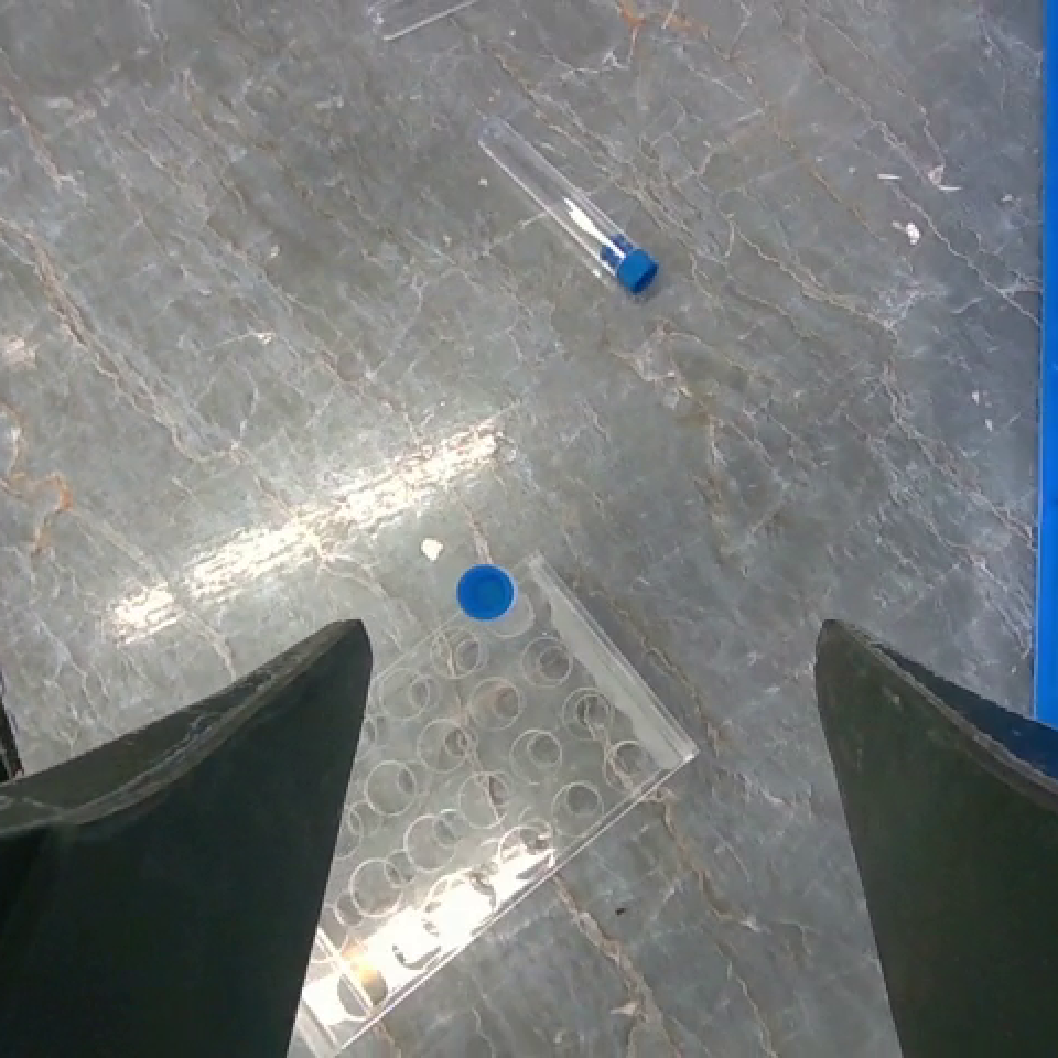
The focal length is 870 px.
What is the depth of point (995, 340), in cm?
30.0
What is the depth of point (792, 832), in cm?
27.1
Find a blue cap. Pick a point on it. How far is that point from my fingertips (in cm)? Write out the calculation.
Where the fingertips would meet: at (591, 651), depth ≈ 14.9 cm
Blue cap: at (486, 594), depth ≈ 20.3 cm
Ahead = object depth - fingertip depth = 20.3 - 14.9 = 5.4 cm
Right of the fingertips ≈ -2.5 cm
Down from the fingertips ≈ -0.6 cm
Straight-line distance = sqrt(ahead^2 + right^2 + down^2) = sqrt(5.4^2 + (-2.5)^2 + (-0.6)^2) = 6.0 cm
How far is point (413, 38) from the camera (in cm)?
32.5
